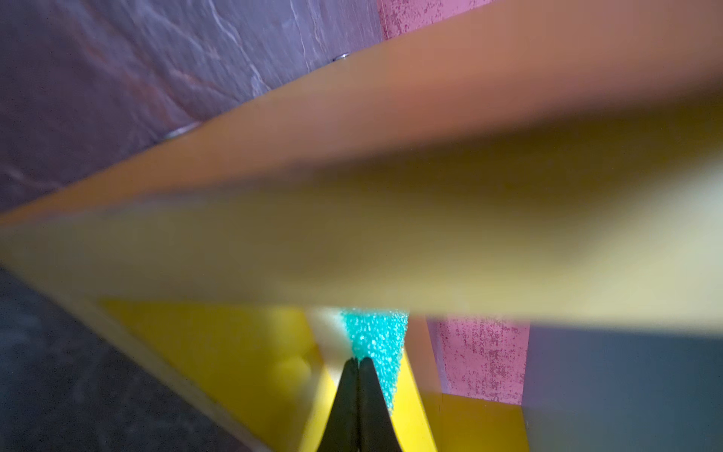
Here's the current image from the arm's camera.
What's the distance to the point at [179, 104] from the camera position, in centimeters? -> 6.8 cm.
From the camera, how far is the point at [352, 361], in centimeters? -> 8.8 cm.
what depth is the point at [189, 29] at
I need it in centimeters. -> 7.3 cm.
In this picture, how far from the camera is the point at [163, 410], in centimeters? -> 6.0 cm.
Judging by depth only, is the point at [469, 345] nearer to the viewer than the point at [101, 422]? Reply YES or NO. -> NO.
